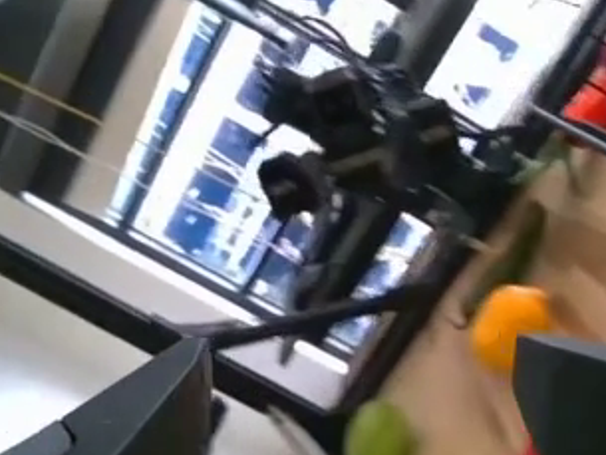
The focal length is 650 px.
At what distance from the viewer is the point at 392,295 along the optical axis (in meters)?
0.777

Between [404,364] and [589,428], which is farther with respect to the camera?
[404,364]

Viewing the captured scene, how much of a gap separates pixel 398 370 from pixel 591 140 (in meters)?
0.509

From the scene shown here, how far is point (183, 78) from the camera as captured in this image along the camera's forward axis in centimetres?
345.3

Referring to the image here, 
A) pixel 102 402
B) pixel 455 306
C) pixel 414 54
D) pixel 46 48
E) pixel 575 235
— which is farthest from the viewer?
pixel 46 48

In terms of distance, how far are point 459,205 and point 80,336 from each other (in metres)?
2.618

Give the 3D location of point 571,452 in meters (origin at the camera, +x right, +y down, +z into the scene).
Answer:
(0.037, 0.031, 0.088)

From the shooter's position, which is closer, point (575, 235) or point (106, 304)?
point (575, 235)

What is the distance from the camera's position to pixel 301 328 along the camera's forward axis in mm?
818

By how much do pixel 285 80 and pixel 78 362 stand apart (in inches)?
104.40

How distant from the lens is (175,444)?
0.082 m

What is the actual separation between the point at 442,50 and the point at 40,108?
272.5cm

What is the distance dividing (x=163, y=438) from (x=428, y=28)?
3.645ft

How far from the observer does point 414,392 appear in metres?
0.702

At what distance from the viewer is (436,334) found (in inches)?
28.69

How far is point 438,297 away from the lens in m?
0.774

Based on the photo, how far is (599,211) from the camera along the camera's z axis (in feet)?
1.767

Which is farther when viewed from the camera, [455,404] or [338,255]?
[338,255]

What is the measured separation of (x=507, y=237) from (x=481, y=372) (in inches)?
6.69

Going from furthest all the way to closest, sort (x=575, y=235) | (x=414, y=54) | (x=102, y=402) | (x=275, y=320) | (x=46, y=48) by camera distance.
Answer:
(x=46, y=48) > (x=414, y=54) > (x=275, y=320) > (x=575, y=235) > (x=102, y=402)

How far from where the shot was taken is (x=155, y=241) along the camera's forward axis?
364.7 centimetres

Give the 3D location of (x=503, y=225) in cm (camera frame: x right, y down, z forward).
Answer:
(22.2, -0.2, 71.3)

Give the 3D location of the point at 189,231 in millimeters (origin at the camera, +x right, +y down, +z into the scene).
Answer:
(-636, 25, 3635)
